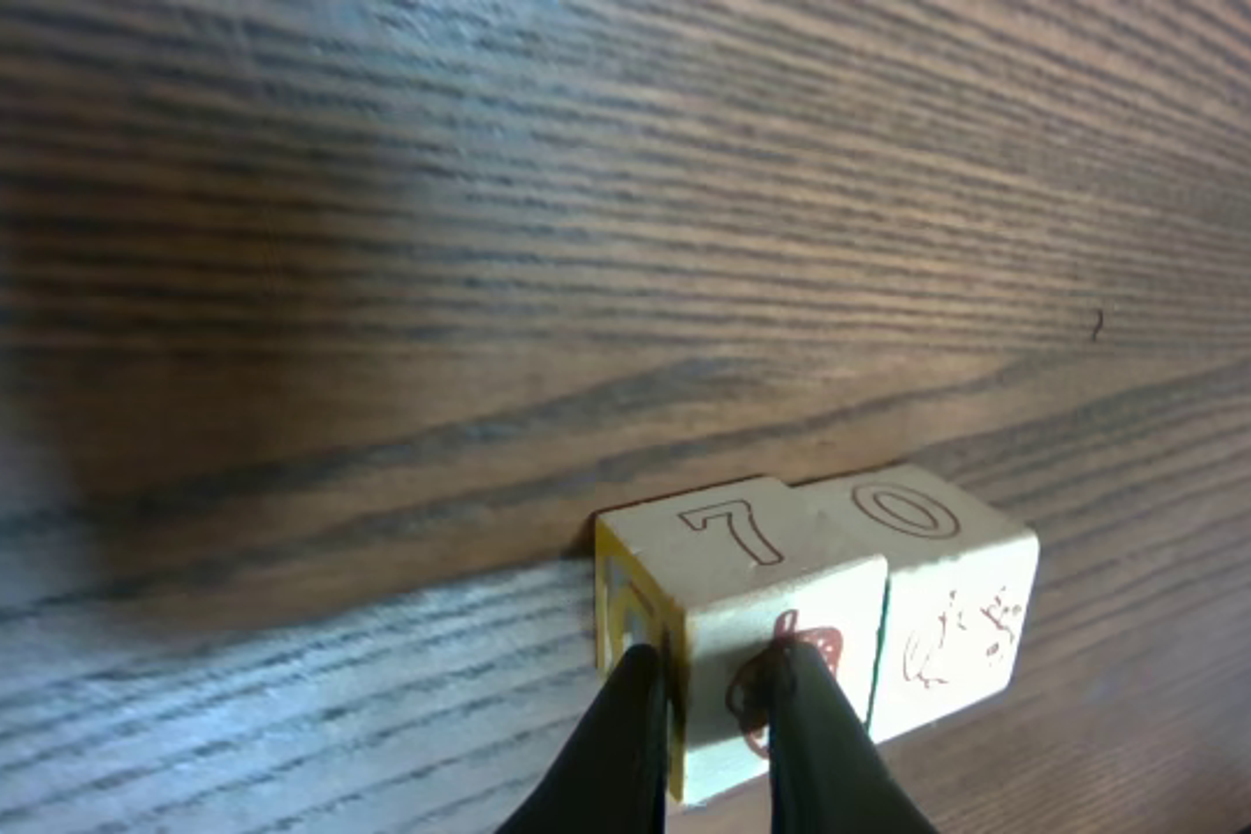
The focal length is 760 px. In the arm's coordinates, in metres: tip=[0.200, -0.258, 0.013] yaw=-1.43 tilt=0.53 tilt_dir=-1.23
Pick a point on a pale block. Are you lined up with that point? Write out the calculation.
Pale block: at (955, 547)
Spot straight below the gripper: (700, 684)
Offset right in the image: about 0.041 m
Offset up in the image: about 0.009 m
Image right, in the arm's axes = (cos(yaw), sin(yaw)) = (cos(-1.43), sin(-1.43)) = (0.140, -0.990)
Image up, in the arm's axes = (-sin(yaw), cos(yaw)) = (0.990, 0.140)
Move = offset right * image right + offset up * image up = 0.041 * (0.140, -0.990) + 0.009 * (0.990, 0.140) = (0.015, -0.039) m
Target = tip + move = (0.200, -0.258) + (0.015, -0.039) = (0.215, -0.297) m
Distance to move = sqrt(0.015^2 + (-0.039)^2) = 0.042 m
Lined up (within 0.02 m)? 0.042 >= 0.02, so no
